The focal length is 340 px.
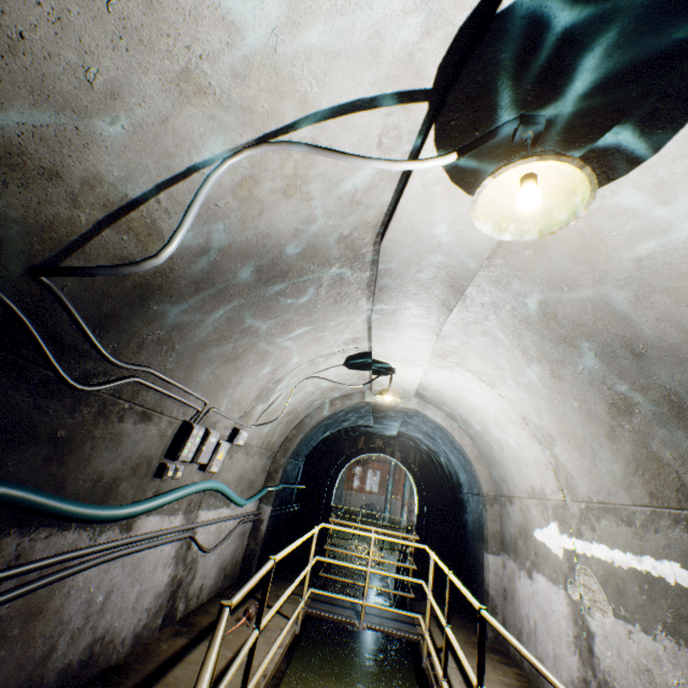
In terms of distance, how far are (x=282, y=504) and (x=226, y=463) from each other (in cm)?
428

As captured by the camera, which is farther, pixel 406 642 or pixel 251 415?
pixel 406 642

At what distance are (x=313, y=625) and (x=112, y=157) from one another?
28.6ft

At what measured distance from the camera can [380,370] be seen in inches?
223

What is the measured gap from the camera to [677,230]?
1.90 m

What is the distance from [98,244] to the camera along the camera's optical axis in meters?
1.68

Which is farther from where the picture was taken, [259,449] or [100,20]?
[259,449]

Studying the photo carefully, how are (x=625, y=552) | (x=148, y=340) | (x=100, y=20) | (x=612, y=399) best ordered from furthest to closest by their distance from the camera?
(x=625, y=552), (x=612, y=399), (x=148, y=340), (x=100, y=20)

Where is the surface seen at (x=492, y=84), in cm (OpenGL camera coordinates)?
(68, 118, -156)

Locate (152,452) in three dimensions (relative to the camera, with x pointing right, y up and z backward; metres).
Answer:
(-1.82, -1.02, -3.26)

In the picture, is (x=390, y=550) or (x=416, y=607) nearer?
(x=416, y=607)

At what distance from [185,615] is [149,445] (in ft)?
9.54

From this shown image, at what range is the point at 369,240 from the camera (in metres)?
2.86

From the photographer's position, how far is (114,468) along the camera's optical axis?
281cm

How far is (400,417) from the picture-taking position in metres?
8.97

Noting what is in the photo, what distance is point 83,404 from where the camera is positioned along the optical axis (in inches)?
91.0

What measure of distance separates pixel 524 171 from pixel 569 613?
4846 mm

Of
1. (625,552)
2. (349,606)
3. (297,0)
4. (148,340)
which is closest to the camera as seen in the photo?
(297,0)

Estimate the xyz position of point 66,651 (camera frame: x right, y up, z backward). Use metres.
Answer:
(-2.16, -2.40, -2.68)

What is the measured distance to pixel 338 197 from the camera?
7.73 feet

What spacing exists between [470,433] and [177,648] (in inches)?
212

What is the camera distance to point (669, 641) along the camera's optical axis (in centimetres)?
263

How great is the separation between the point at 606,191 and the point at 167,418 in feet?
12.6
